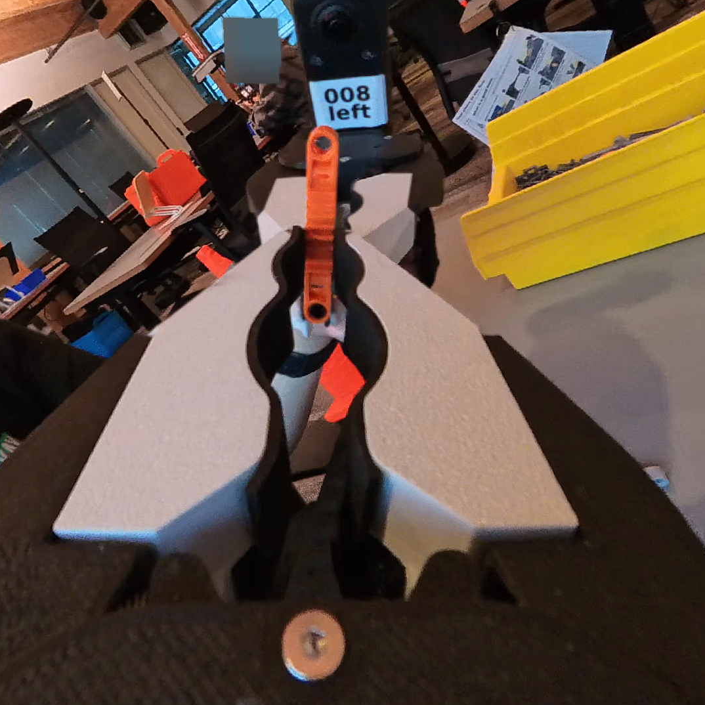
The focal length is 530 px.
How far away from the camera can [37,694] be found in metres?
0.050

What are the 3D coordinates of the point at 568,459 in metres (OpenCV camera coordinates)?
(0.029, 0.014, 0.077)

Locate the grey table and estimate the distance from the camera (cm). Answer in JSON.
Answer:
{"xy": [665, 383], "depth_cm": 35.7}

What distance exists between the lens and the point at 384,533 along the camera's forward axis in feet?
0.253

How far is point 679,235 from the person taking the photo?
16.92 inches

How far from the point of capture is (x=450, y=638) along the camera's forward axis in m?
0.056

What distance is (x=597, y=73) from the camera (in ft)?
1.720

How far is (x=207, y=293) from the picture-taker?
0.341 feet

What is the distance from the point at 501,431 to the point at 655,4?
12.067 ft

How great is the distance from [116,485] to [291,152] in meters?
0.226

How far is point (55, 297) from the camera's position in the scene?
3986 millimetres

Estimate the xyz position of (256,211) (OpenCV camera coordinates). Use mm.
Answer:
(-40, -59, 207)

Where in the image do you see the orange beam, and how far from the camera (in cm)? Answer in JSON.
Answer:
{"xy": [320, 192], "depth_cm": 13.3}

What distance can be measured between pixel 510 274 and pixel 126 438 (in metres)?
0.467

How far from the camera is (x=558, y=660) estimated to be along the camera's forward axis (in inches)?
2.17
